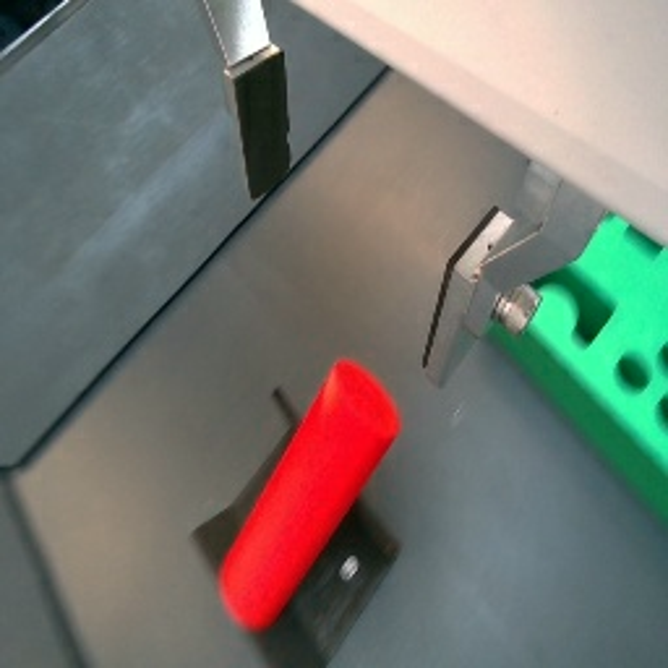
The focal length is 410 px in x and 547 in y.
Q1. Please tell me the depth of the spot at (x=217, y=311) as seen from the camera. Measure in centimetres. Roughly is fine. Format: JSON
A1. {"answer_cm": 42}

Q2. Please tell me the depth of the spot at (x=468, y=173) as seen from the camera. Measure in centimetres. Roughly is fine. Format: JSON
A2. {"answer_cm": 43}

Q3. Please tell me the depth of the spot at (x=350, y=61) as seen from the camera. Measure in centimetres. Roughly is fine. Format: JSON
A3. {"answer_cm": 47}

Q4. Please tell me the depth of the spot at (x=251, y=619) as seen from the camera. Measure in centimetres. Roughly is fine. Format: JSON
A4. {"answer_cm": 28}

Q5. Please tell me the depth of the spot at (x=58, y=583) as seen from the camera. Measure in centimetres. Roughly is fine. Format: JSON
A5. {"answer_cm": 35}

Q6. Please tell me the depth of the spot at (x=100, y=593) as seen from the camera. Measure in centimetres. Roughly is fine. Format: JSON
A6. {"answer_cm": 34}

